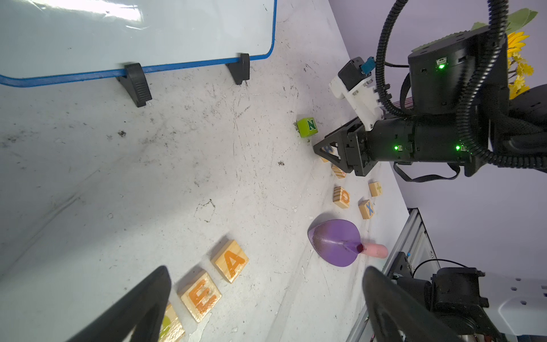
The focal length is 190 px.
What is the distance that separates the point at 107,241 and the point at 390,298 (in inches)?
8.08

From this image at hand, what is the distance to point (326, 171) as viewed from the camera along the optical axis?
0.374 meters

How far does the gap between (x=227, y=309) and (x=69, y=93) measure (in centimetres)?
24.8

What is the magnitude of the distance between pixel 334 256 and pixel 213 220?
210 mm

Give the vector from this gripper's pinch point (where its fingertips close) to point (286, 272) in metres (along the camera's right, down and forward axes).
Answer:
(0.023, 0.083, 0.168)

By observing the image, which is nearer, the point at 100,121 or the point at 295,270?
the point at 100,121

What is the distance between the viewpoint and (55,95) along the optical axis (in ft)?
0.540

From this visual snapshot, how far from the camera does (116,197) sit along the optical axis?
17.3 centimetres

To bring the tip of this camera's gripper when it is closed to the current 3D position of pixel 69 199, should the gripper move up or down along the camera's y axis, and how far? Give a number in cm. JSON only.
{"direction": "up", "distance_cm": 2.7}

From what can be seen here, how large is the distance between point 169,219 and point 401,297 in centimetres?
19.4

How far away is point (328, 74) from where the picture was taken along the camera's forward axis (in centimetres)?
47.5

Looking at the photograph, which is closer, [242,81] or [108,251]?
[108,251]

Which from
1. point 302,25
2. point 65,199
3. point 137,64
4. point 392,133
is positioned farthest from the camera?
point 302,25

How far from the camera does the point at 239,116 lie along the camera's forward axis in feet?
0.914

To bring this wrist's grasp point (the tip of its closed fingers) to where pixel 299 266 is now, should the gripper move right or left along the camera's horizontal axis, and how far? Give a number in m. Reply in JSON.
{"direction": "right", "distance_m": 0.044}

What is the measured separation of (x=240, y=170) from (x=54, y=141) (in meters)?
0.173

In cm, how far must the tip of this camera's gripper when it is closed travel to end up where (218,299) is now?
13.0

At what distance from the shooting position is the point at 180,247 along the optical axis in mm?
194

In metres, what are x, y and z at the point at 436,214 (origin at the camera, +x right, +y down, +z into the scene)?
(0.530, 0.136, 0.605)

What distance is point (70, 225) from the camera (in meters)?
0.152

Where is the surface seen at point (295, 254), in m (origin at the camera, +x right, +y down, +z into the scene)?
(0.039, 0.117, 0.281)

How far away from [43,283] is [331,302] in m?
0.330

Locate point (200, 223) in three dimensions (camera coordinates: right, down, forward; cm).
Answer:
(-7.6, 5.6, 21.2)

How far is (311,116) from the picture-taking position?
0.390 m

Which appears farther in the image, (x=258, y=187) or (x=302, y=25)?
(x=302, y=25)

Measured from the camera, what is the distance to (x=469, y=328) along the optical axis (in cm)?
28.6

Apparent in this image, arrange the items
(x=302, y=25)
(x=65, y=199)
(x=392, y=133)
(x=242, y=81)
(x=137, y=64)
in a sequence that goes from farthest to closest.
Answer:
(x=302, y=25)
(x=242, y=81)
(x=392, y=133)
(x=137, y=64)
(x=65, y=199)
